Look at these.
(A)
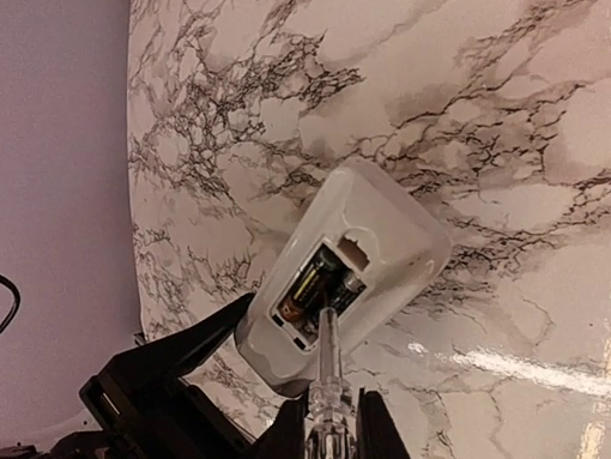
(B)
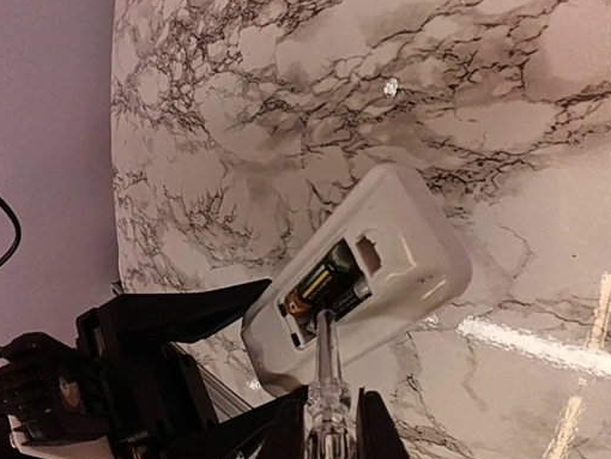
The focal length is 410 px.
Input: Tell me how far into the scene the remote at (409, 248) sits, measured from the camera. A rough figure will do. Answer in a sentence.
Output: The depth is 5 inches.
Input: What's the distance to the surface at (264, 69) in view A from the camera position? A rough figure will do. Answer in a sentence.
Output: The depth is 14 inches.
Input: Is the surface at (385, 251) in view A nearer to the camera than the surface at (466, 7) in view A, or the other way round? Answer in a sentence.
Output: The surface at (385, 251) in view A is closer to the camera.
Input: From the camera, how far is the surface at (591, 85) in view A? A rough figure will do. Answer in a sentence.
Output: The camera is 6 inches from the surface at (591, 85) in view A.
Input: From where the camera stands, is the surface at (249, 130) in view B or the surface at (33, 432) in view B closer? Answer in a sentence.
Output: It looks like the surface at (33, 432) in view B is nearer.
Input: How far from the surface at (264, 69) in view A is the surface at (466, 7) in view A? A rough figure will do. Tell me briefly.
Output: About 8 inches apart.
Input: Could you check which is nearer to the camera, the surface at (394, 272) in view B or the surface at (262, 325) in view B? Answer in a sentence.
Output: The surface at (394, 272) in view B is closer.
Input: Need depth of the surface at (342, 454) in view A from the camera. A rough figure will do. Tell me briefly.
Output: Approximately 3 inches.
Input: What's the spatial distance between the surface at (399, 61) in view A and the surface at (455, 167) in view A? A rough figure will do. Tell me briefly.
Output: Roughly 3 inches in a straight line.
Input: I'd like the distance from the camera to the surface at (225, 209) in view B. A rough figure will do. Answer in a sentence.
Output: It's 16 inches away.
